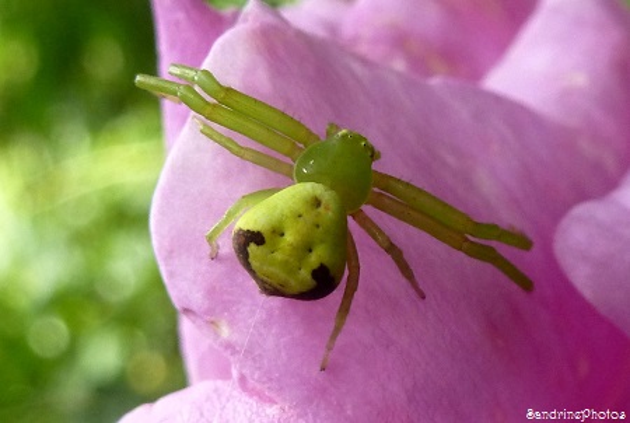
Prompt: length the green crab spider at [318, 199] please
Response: 16mm.

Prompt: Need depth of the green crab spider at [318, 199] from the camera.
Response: 51mm.

